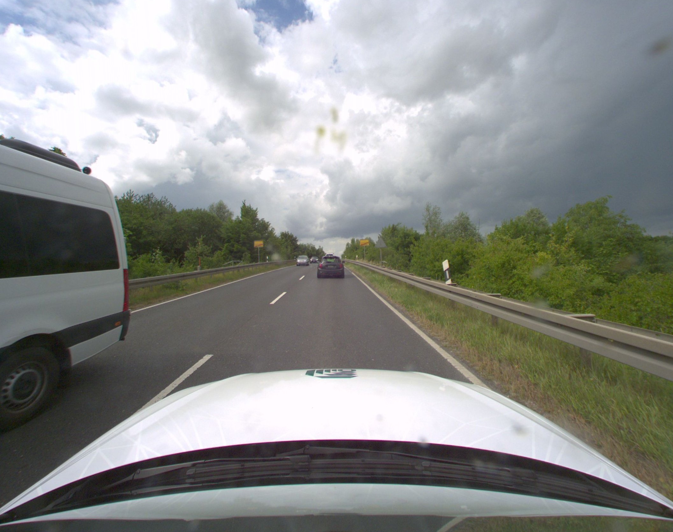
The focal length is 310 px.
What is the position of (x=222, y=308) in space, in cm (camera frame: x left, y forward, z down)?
(329, 882, 121)

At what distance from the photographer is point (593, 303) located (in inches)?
262

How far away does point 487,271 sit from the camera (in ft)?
28.1

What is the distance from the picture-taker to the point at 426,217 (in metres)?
35.6

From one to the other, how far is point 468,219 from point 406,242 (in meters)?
6.80

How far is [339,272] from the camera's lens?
746 inches

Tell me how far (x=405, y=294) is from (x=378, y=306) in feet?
4.06

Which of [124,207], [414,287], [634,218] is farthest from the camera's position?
[634,218]

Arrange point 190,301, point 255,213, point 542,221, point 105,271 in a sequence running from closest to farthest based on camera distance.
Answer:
point 105,271 → point 190,301 → point 542,221 → point 255,213

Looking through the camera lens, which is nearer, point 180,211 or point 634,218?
point 634,218

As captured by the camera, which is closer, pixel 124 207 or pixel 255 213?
pixel 124 207

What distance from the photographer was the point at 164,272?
517 cm

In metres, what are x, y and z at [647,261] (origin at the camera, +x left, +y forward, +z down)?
(-22.25, 22.89, -0.39)

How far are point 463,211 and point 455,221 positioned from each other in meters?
1.33

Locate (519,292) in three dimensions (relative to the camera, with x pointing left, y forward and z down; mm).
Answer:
(-4676, 8128, 660)

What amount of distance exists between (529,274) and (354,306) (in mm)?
4374

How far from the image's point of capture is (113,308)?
154 inches

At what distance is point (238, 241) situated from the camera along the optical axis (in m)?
40.7

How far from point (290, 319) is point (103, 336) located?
3999mm

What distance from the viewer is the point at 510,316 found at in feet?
15.1

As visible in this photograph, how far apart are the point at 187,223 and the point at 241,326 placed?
34254 mm

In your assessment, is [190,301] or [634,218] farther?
[634,218]

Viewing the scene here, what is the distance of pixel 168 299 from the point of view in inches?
210
